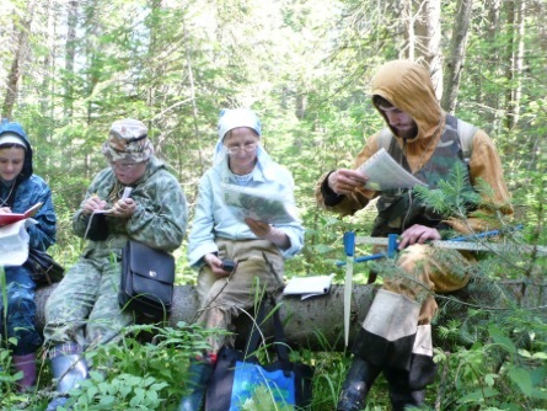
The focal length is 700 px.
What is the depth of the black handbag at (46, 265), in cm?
470.3
